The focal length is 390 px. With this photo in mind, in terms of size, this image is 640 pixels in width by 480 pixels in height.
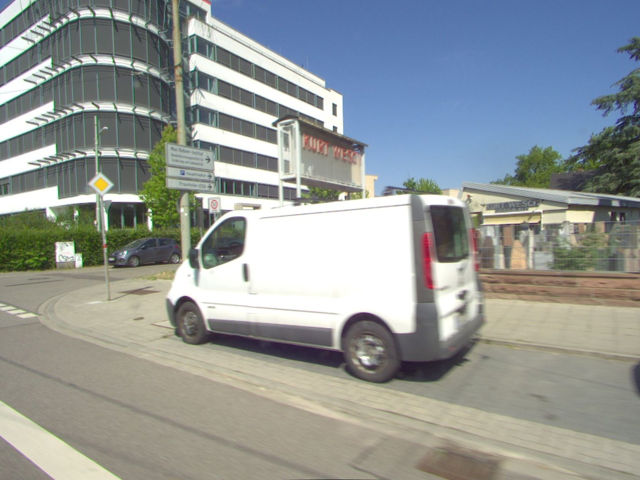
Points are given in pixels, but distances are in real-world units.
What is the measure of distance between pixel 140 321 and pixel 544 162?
8794 cm

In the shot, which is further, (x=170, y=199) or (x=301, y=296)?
(x=170, y=199)

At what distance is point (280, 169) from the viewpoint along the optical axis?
38.1 feet

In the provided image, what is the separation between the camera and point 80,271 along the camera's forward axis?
62.2ft

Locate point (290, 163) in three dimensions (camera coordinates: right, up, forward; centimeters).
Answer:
(-90, 227, 1219)

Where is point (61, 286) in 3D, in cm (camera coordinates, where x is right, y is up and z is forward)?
(-850, -147, 1316)

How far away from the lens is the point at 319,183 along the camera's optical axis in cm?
1364

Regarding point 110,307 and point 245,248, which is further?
point 110,307

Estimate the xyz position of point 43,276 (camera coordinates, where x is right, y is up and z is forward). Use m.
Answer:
(-11.48, -1.45, 16.69)

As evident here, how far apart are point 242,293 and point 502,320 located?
4032 mm

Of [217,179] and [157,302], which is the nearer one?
[157,302]

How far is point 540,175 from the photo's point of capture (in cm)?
7725

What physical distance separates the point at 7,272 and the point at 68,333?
638 inches

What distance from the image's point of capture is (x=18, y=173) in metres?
35.1

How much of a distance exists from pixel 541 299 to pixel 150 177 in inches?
1032

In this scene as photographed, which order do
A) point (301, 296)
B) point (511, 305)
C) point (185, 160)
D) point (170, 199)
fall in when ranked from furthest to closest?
point (170, 199) → point (185, 160) → point (511, 305) → point (301, 296)

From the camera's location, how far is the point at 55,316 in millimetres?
8210

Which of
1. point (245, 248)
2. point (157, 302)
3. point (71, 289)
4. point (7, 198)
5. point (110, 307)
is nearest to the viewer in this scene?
point (245, 248)

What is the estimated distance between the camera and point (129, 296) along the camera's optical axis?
1040 centimetres

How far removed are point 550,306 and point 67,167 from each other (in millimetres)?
33015

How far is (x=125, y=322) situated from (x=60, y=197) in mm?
28660

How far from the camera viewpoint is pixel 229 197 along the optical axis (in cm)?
4057

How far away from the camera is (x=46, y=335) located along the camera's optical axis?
676 centimetres
